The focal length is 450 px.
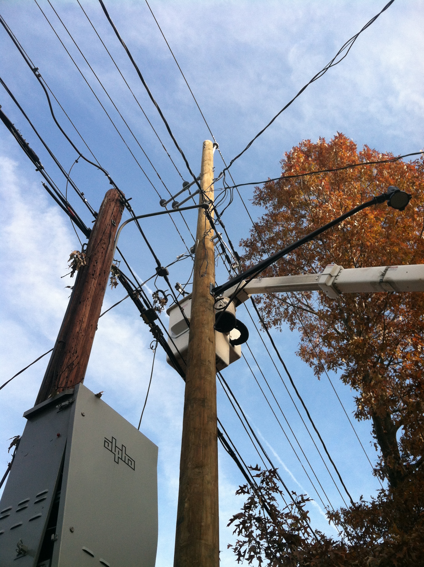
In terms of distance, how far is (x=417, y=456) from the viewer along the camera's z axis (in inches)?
290

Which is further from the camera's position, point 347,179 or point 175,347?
point 347,179

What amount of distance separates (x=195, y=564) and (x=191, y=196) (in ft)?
19.3

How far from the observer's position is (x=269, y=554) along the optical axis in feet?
15.8

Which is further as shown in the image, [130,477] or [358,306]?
[358,306]

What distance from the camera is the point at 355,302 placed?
8.52 m

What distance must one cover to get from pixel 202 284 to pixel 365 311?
4175mm

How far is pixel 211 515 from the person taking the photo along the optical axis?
338cm

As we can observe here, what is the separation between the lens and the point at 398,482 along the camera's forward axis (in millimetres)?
7203

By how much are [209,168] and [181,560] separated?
19.9ft

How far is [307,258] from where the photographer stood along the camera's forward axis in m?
10.1

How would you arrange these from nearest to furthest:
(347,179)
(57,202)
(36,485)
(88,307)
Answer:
1. (36,485)
2. (88,307)
3. (57,202)
4. (347,179)

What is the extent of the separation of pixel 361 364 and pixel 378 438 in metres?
1.43

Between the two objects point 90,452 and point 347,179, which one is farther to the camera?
point 347,179

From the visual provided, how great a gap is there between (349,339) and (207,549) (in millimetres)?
6069

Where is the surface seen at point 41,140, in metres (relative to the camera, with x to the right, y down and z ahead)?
(-2.18, -1.83, 5.68)

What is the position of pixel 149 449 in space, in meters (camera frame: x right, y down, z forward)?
(-0.52, 1.40, 3.74)

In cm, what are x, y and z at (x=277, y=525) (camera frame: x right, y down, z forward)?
(73, 270, 495)

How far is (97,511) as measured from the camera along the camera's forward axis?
2885 mm

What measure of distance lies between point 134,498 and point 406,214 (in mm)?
8390

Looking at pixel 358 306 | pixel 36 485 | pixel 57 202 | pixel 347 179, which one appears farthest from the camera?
pixel 347 179

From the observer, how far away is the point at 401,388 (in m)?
7.33

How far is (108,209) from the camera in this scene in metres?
5.56
